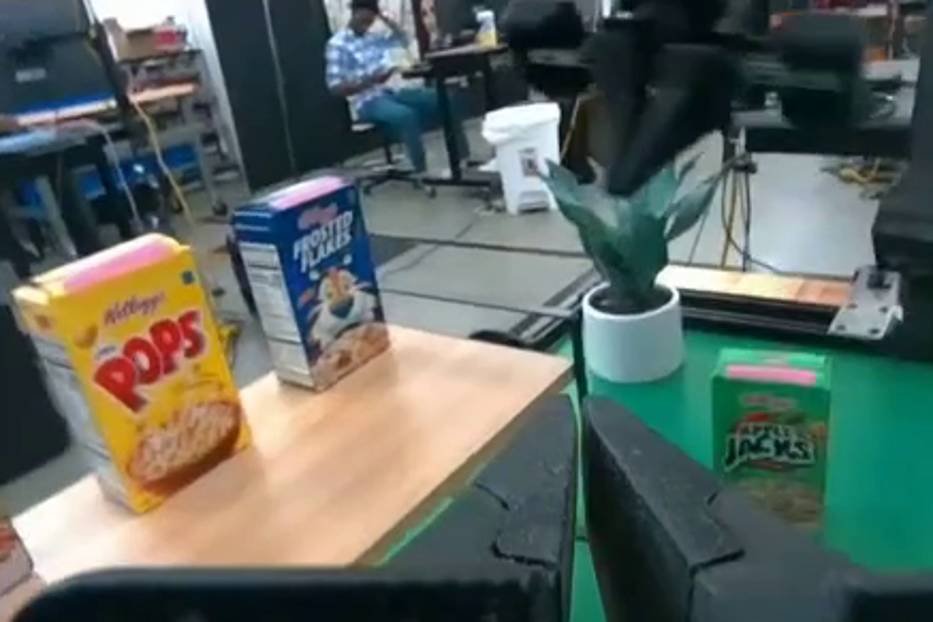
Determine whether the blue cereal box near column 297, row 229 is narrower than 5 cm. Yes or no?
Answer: No.
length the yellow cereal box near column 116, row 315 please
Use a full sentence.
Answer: Physically, the yellow cereal box near column 116, row 315 is about 12.8 cm in length.
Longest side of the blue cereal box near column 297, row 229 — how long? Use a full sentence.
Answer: The maximum extent of the blue cereal box near column 297, row 229 is roughly 12.9 cm.
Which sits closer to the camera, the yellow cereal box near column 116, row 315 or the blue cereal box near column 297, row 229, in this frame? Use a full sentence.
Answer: Depth-wise, of the yellow cereal box near column 116, row 315 and the blue cereal box near column 297, row 229, the nearer is the yellow cereal box.
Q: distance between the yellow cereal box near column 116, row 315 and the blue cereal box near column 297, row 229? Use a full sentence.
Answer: The yellow cereal box near column 116, row 315 and the blue cereal box near column 297, row 229 sit about 11.8 cm from each other.
